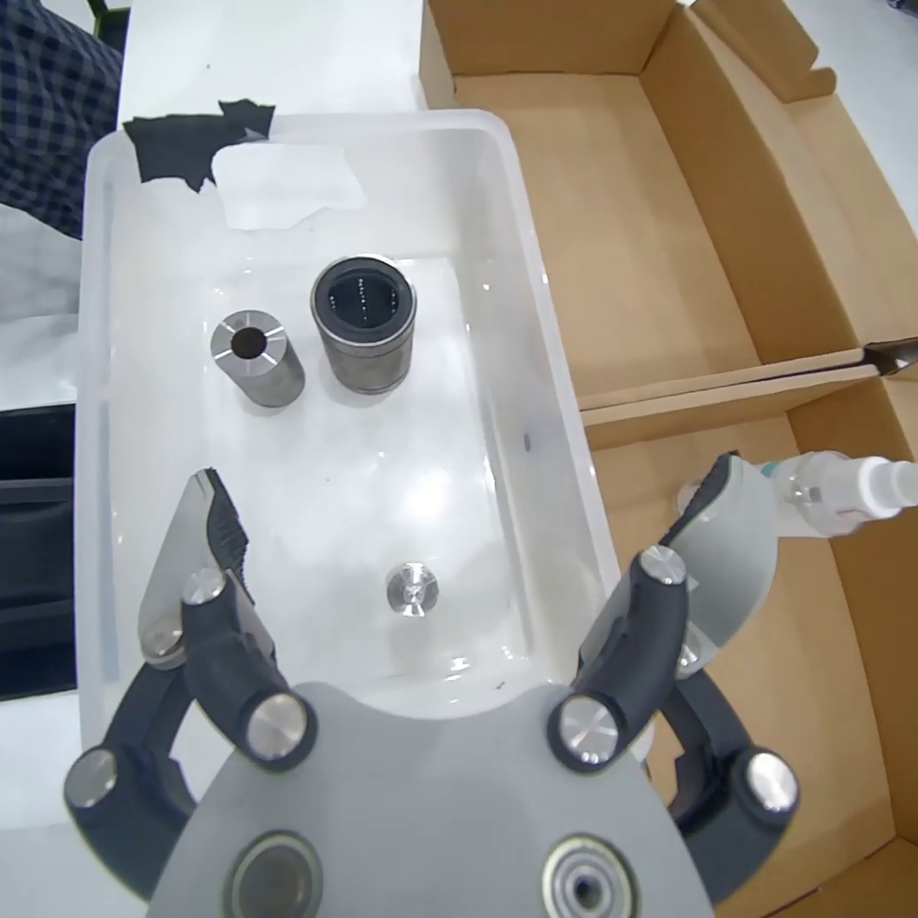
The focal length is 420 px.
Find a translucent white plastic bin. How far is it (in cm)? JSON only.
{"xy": [468, 473], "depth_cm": 26.4}
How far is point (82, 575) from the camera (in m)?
0.14
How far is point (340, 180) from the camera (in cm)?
22.1
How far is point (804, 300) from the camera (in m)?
0.27
